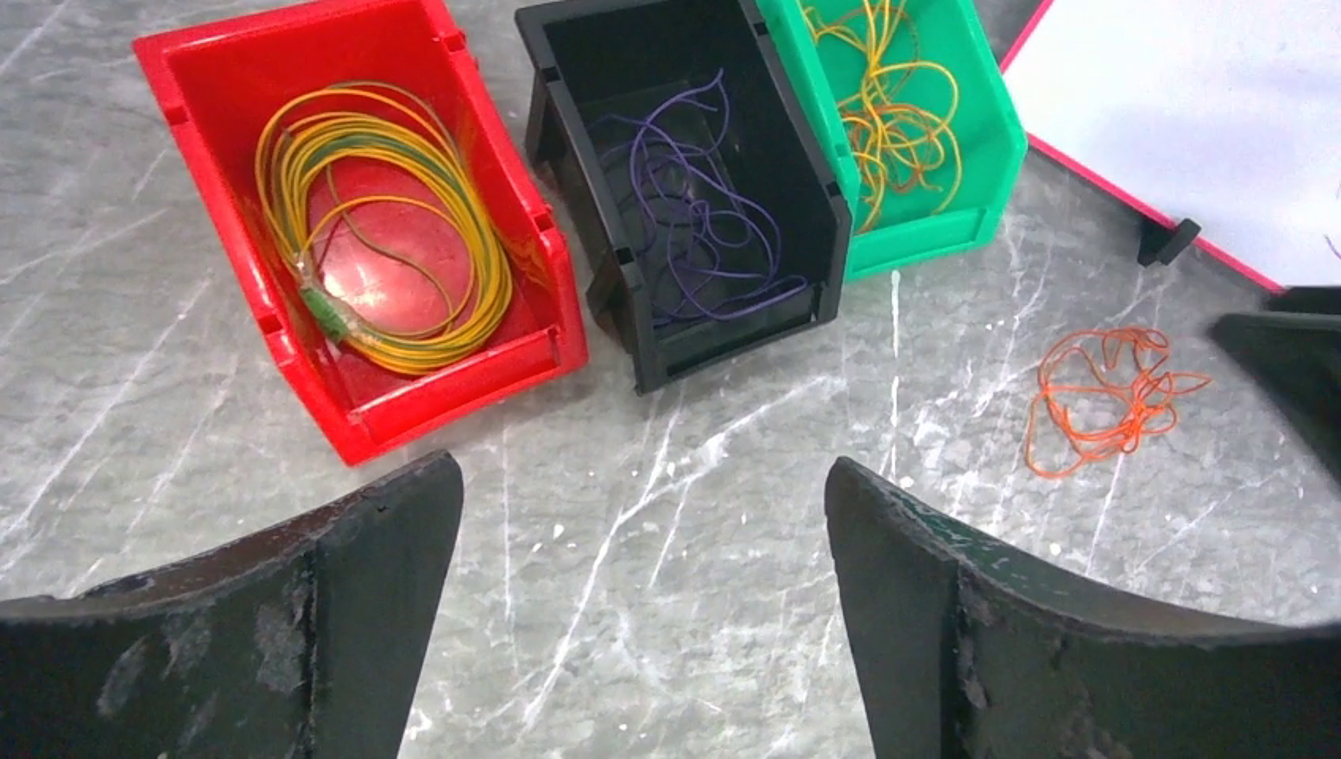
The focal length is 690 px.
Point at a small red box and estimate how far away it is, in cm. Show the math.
Location: (230, 67)
Endpoints: (232, 260), (509, 136)
Size in pixels = sqrt((509 - 232)**2 + (260 - 136)**2) = 303 px
Real size ~ 11.9 cm
Depth = focal length * real size / size in pixels = 690 * 11.9 / 303 = 27.1 cm
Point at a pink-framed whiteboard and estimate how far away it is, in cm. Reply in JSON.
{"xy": [1175, 95], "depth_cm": 43.7}
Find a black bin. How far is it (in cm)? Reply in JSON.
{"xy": [622, 51], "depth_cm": 35.3}
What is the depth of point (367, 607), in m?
0.103
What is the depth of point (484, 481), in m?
0.341
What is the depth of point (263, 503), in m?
0.313
